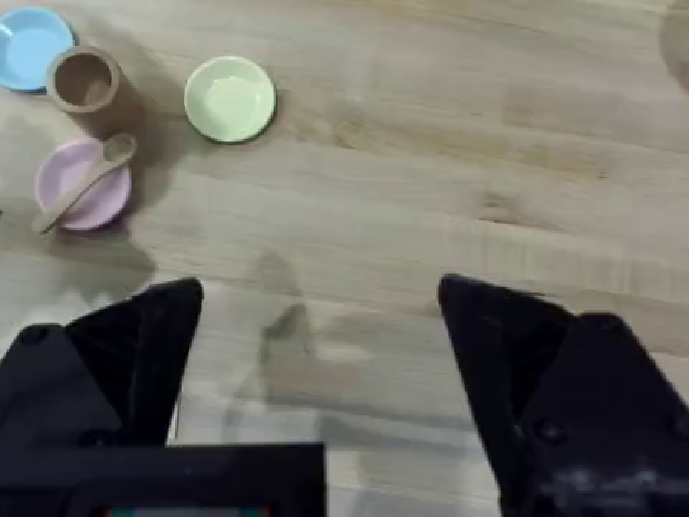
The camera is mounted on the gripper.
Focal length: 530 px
Camera-to-point (223, 213) range? Report lengths in cm. -> Around 45.0 cm
What's the camera's distance to point (228, 99)? Report lengths in cm. -> Around 46.0 cm
For this image, determine the depth of point (211, 262). Report lengths in cm. -> Around 44.3 cm
